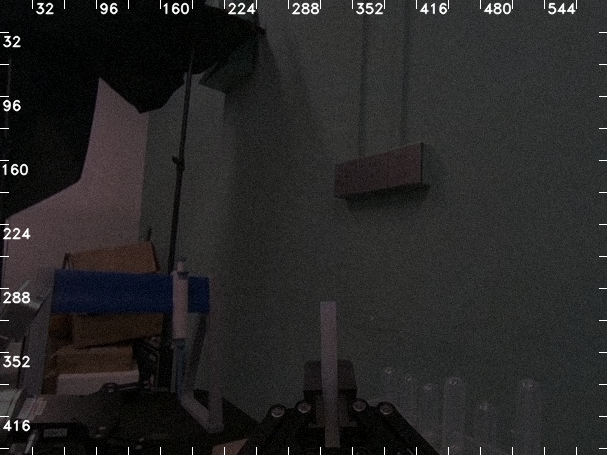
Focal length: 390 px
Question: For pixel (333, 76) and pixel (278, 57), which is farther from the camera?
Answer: pixel (278, 57)

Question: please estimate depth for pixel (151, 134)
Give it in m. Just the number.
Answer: 2.51

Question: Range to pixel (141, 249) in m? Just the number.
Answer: 1.76

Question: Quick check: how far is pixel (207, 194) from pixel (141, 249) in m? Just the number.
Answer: 0.41

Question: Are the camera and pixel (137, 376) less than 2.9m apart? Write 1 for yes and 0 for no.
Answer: 1

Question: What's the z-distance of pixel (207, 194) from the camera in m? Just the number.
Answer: 1.68

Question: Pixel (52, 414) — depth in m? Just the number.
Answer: 0.39

